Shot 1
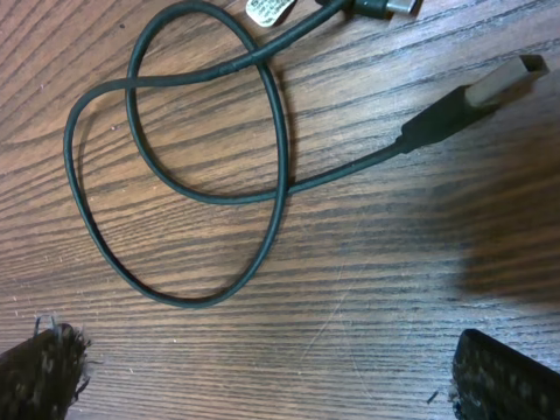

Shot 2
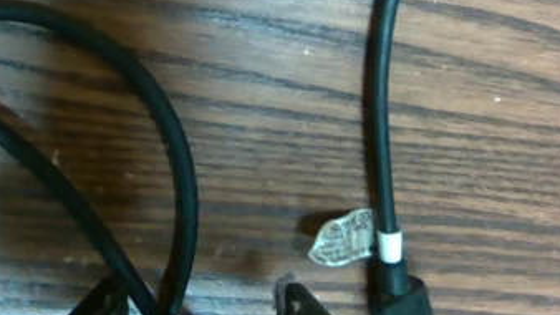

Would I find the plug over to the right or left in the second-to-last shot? right
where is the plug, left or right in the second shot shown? right
